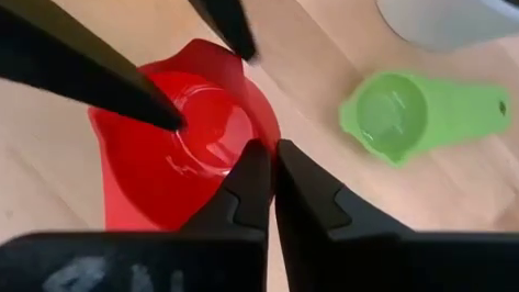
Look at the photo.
Question: width of the green measuring cup at (410, 114) (centimeters)? Leave out the unit.
Answer: 4.8

Question: Where along the depth axis is the green measuring cup at (410, 114), counting from the camera (centimeters)? Leave out the unit.
Answer: 22.4

